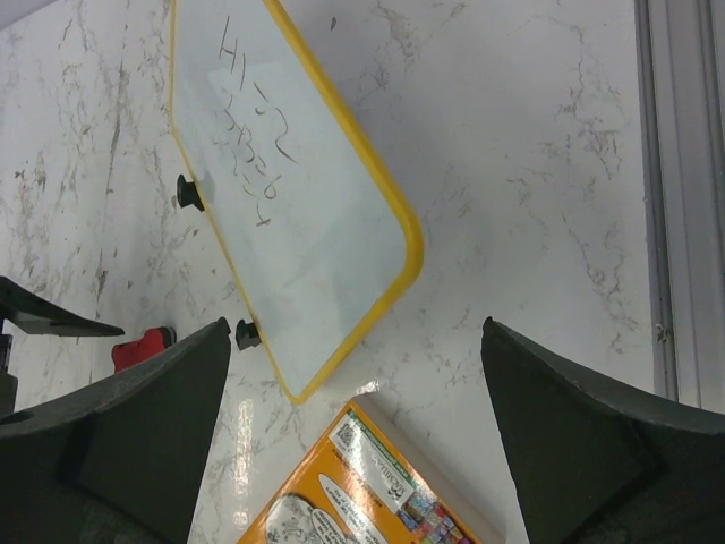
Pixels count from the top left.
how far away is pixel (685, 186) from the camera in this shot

~25.9 centimeters

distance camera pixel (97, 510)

~7.5 centimeters

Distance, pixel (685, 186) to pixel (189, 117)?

~36.4 centimeters

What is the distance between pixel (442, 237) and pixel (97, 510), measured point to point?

~27.3 centimeters

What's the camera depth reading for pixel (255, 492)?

~36.4 centimeters

